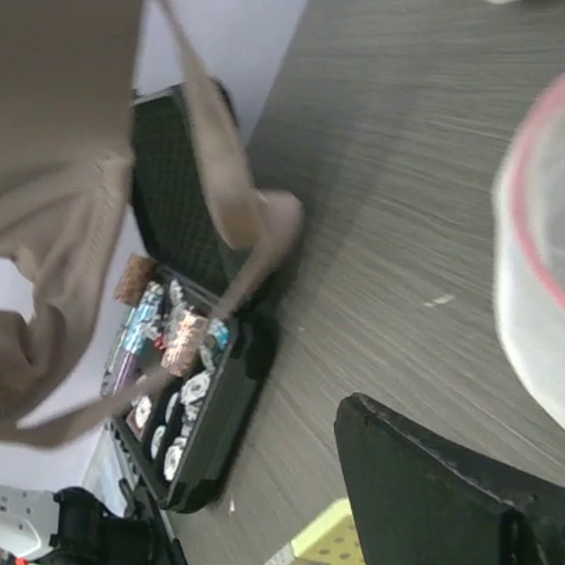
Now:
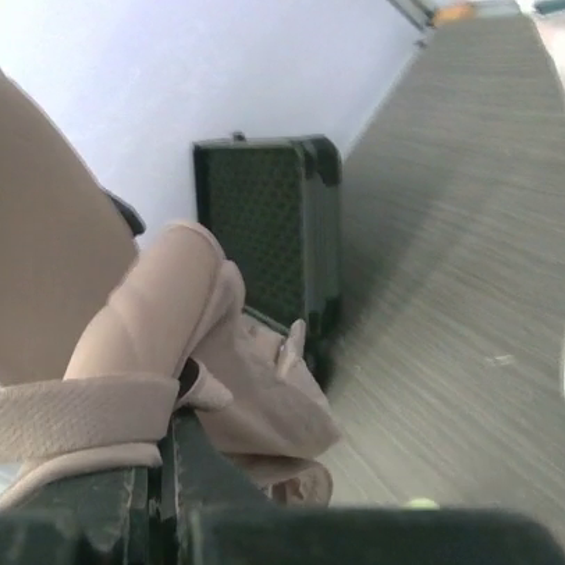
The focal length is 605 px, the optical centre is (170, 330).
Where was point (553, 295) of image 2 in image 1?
[486, 214]
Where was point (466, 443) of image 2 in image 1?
[412, 405]
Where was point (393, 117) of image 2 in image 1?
[310, 33]
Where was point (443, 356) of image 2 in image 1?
[381, 305]
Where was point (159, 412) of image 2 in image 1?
moved
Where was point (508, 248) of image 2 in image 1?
[435, 164]
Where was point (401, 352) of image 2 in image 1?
[340, 305]
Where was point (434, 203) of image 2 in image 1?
[358, 125]
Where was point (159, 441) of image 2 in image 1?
on the gripper
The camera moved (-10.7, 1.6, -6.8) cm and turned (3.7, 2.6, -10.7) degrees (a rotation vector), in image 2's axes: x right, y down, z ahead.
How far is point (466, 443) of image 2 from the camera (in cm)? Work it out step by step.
Match in image 1: (412, 405)
Lens distortion: small
With the camera's turn undone = (412, 405) rotated by (-3.7, -2.6, 10.7) degrees = (362, 484)
Disparity in x = 362 - 466 = -104 px
Pixels from centre = 362 - 170 = 192 px
Depth = (focal length × move right - pixels from centre × move ahead) / disparity = (605 × (-10.7) - 192 × (-6.8)) / (-104) = (-6473.5 - (-1305.6)) / (-104) = -5167.9 / (-104) = 49.7 cm
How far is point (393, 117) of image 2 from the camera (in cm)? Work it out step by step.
Match in image 1: (310, 33)
Lens distortion: small
With the camera's turn undone = (310, 33) rotated by (-3.7, -2.6, 10.7) degrees = (325, 110)
Disparity in x = 325 - 393 = -68 px
Pixels from centre = 325 - 170 = 155 px
Depth = (focal length × move right - pixels from centre × move ahead) / disparity = (605 × (-10.7) - 155 × (-6.8)) / (-68) = (-6473.5 - (-1054)) / (-68) = -5419.5 / (-68) = 79.7 cm
